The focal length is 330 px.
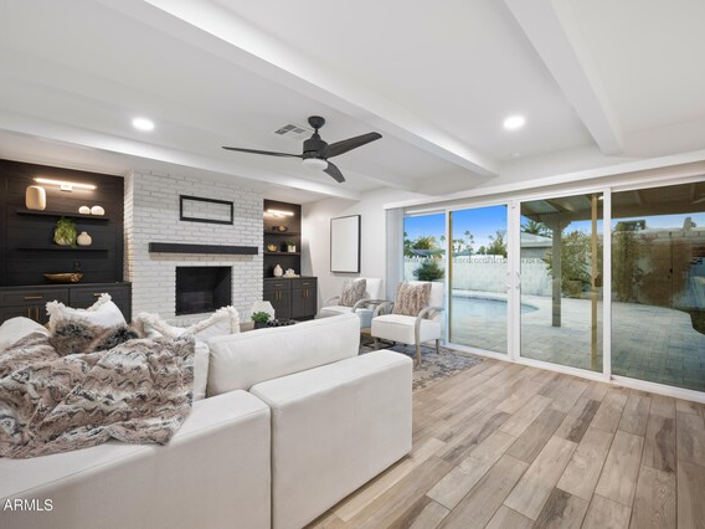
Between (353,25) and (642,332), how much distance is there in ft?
12.5

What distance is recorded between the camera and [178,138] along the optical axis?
3.59 meters

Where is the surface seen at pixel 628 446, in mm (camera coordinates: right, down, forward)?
(1850, 1215, 2137)

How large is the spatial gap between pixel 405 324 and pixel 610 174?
2629mm

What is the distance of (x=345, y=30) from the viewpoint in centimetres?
183

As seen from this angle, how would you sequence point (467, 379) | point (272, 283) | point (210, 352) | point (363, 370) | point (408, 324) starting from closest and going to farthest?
point (210, 352), point (363, 370), point (467, 379), point (408, 324), point (272, 283)

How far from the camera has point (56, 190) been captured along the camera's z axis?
14.7 ft

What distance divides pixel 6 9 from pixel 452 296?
4.82 m

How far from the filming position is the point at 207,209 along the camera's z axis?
513cm

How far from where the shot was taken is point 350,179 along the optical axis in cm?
518

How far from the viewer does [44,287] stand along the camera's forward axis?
3991 millimetres

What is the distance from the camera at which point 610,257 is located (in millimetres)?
3298

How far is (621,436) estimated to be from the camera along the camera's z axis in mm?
2266

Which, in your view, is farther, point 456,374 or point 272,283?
point 272,283

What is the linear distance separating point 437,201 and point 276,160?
7.58 feet

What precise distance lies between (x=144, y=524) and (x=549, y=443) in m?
2.32

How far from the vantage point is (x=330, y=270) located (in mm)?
6438

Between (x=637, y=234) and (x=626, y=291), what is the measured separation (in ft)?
1.92

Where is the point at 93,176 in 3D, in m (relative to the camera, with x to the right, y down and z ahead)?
(-3.62, -1.23, 4.71)

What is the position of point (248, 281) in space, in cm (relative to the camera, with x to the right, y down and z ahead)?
(-174, 28, 559)

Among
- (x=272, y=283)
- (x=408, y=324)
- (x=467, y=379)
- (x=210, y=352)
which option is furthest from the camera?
(x=272, y=283)

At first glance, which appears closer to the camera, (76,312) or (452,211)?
(76,312)
